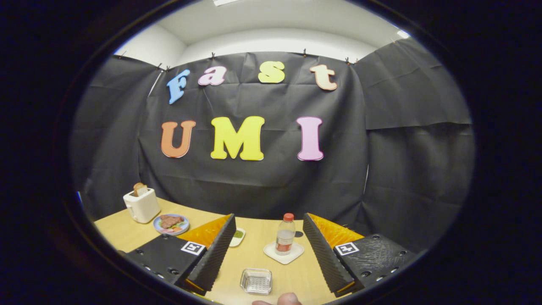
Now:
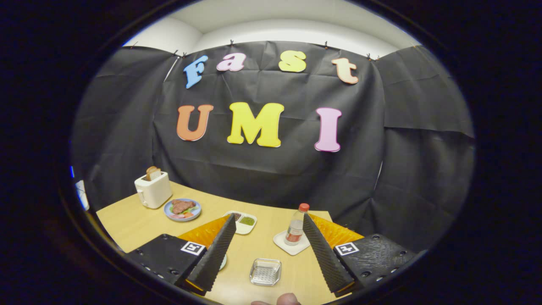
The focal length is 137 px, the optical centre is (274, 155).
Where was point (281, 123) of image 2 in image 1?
[263, 136]
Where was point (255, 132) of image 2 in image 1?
[238, 146]
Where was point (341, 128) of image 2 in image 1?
[322, 136]
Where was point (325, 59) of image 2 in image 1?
[303, 67]
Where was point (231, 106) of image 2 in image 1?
[213, 122]
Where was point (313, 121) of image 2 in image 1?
[295, 131]
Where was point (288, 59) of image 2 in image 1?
[267, 71]
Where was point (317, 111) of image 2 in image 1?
[298, 121]
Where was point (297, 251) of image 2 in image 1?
[288, 260]
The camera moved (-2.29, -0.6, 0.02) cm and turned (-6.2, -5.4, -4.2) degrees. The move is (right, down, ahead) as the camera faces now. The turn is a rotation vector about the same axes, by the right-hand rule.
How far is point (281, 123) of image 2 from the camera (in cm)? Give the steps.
Match in image 1: (263, 136)
Lens distortion: small
With the camera's turn undone = (263, 136) rotated by (6.2, 5.4, 4.2) degrees = (278, 120)
Disparity in x = 278 − 281 = -3 px, too small to triangulate
Depth ≈ 73.3 cm
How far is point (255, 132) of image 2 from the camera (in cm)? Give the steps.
Match in image 1: (238, 146)
Lens distortion: small
With the camera's turn undone = (238, 146) rotated by (6.2, 5.4, 4.2) degrees = (252, 129)
Disparity in x = 252 − 255 = -3 px, too small to triangulate
Depth ≈ 75.1 cm
